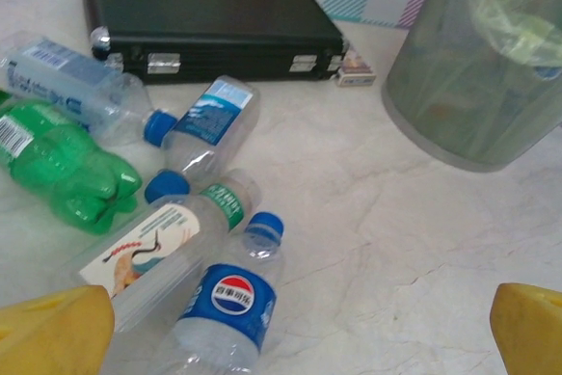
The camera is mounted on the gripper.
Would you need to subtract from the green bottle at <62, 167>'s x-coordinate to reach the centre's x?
No
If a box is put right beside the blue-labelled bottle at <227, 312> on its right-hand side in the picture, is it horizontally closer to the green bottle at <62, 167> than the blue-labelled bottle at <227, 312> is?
No
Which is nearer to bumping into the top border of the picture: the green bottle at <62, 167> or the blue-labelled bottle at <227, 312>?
The green bottle
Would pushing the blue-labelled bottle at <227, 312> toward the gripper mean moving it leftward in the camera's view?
No
